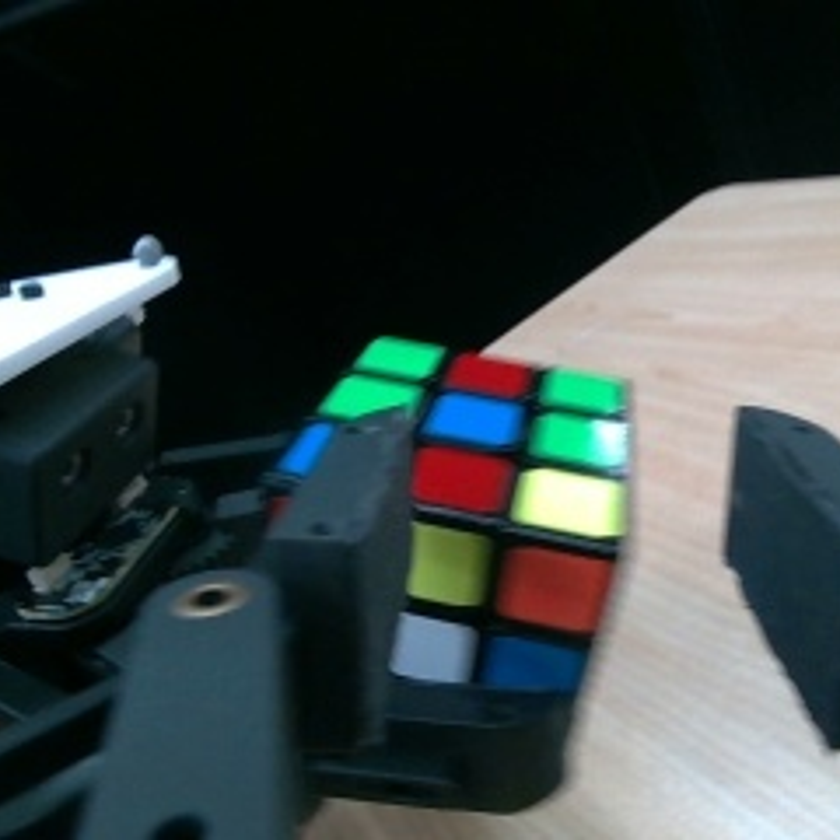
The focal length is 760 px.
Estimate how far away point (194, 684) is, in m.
0.06
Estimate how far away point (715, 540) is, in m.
0.29
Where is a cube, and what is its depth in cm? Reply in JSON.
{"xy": [484, 509], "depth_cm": 12.2}
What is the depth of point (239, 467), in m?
0.19
